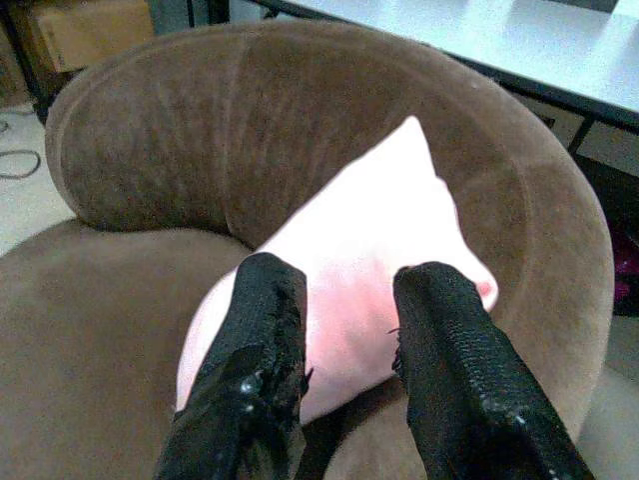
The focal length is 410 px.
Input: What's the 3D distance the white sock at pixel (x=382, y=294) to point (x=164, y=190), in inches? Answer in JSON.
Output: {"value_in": null}
